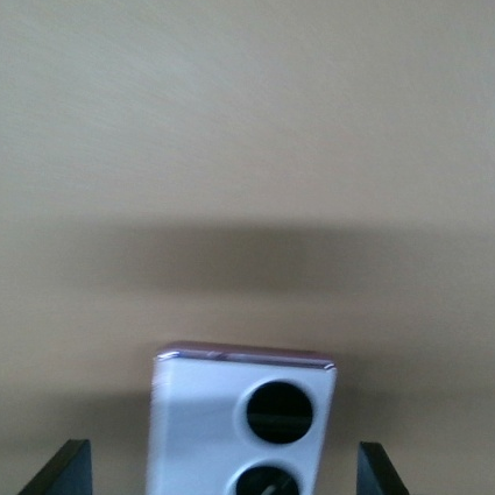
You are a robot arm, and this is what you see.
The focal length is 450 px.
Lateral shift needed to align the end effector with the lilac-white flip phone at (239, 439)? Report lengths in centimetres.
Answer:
Right by 0.4 centimeters.
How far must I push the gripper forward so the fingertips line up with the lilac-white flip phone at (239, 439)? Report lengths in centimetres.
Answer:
3.0 centimeters.
